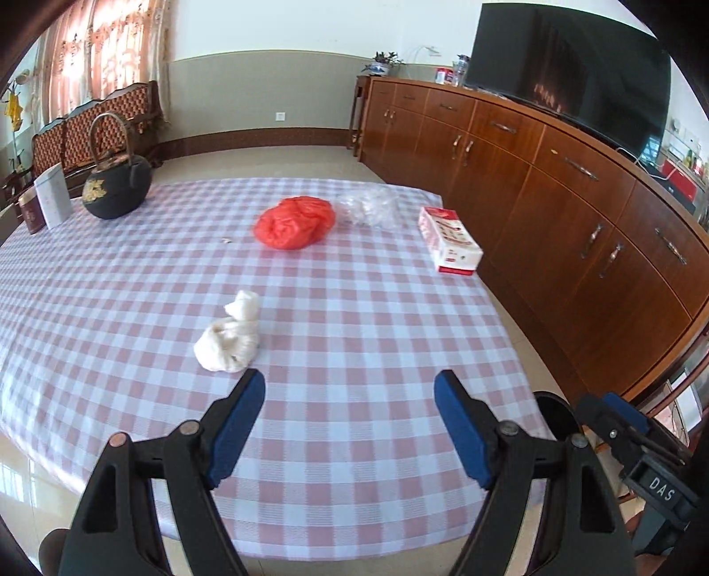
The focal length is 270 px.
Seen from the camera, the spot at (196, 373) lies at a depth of 18 cm.
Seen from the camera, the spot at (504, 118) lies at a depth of 75 cm.
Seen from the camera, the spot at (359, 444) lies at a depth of 16 cm.
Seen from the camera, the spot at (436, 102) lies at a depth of 107 cm.
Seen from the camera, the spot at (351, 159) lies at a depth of 213 cm.
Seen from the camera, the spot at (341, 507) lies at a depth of 13 cm.
